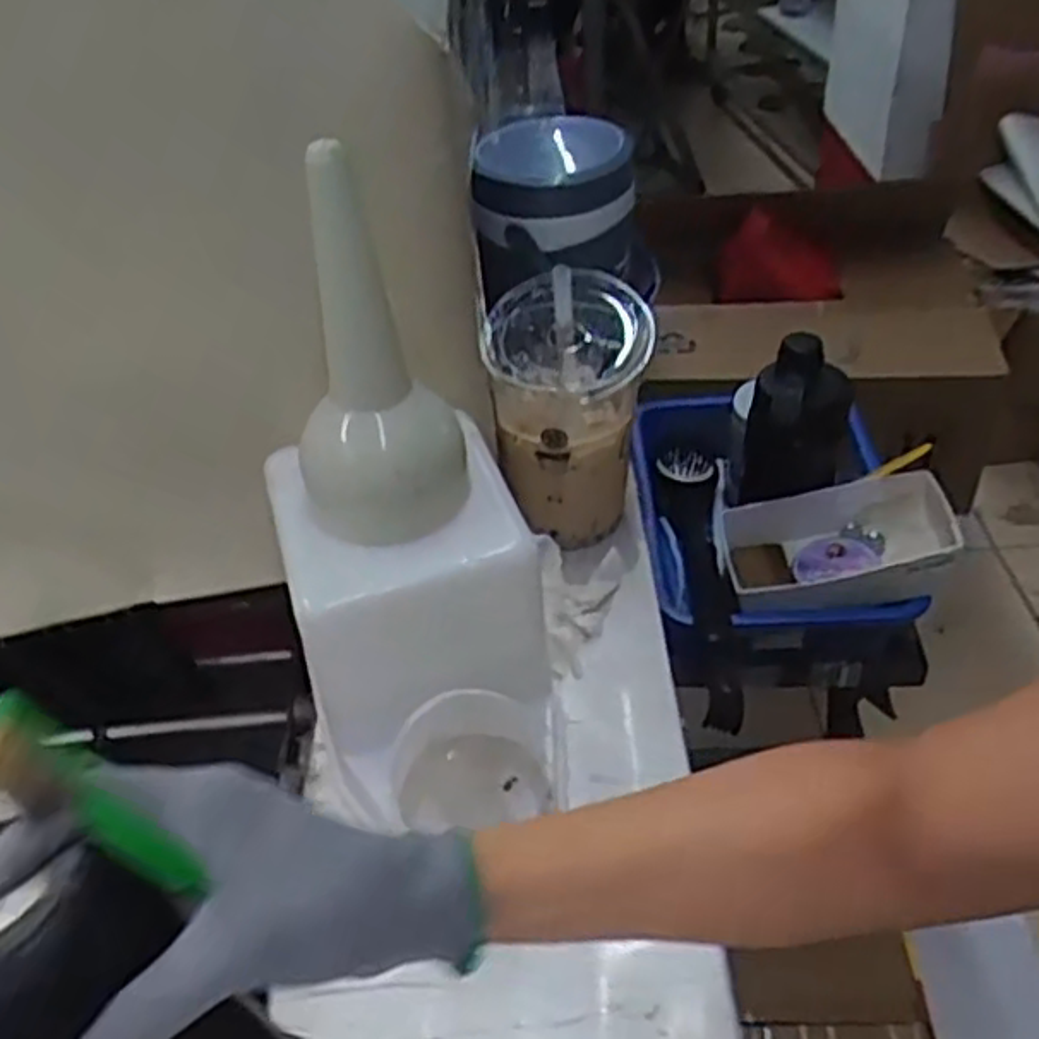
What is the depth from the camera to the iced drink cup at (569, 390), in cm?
71.6
